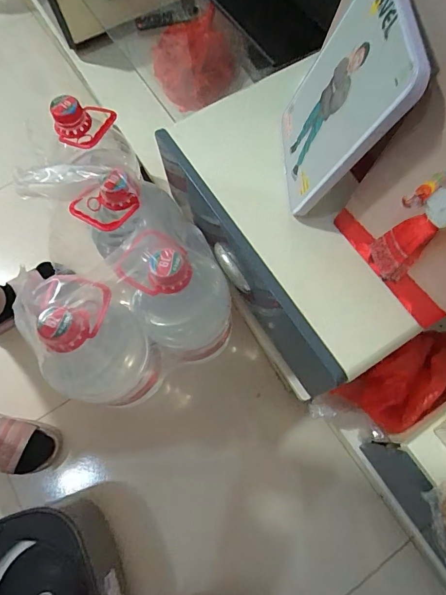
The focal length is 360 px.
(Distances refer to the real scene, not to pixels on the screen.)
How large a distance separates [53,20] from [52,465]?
114.0 cm

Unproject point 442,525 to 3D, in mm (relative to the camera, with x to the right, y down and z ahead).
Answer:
(264, 273, 437)

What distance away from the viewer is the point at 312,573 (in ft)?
2.252

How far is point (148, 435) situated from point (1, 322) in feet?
1.348

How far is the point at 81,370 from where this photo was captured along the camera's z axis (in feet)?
1.895

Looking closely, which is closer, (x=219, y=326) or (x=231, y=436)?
(x=219, y=326)

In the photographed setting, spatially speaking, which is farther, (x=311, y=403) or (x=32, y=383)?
(x=32, y=383)

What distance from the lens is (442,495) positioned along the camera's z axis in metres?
0.447

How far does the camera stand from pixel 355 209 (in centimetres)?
49.2

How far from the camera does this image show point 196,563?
0.703 metres

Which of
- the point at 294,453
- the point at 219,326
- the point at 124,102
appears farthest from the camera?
the point at 124,102

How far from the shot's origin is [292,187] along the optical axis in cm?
53.4

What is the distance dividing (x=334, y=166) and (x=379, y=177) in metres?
0.066

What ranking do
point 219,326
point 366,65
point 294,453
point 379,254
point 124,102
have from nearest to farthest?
point 366,65
point 379,254
point 219,326
point 294,453
point 124,102

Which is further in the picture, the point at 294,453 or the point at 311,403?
the point at 294,453

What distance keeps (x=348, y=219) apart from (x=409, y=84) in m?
0.192

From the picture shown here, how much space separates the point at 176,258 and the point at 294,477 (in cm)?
53.4

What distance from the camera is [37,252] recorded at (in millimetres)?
1069

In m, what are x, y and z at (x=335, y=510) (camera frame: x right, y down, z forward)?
(0.223, 0.422, 0.726)

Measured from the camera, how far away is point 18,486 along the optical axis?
2.400ft

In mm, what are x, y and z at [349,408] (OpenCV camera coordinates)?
(229, 200, 658)

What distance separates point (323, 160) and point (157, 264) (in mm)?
255

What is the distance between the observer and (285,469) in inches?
29.68
